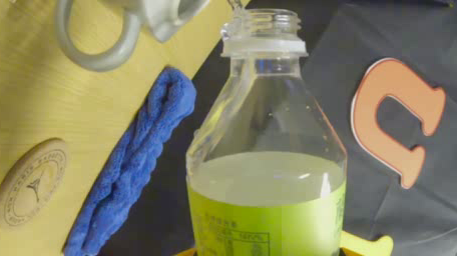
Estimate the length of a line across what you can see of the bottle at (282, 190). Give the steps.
Physical size ~ 5.6 cm
Opposite edges: (189, 186), (344, 194)
Size in pixels = sqrt((344 - 189)**2 + (194 - 186)**2) = 155 px
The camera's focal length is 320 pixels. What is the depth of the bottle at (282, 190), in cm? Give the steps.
Distance = focal length * physical size / size in pixels = 320 * 5.6 / 155 = 11.6 cm
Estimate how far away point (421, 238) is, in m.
0.794
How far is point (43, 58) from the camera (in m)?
0.184
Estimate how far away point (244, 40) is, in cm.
11.4
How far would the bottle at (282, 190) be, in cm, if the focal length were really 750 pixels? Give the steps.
Distance = focal length * physical size / size in pixels = 750 * 5.6 / 155 = 27.1 cm
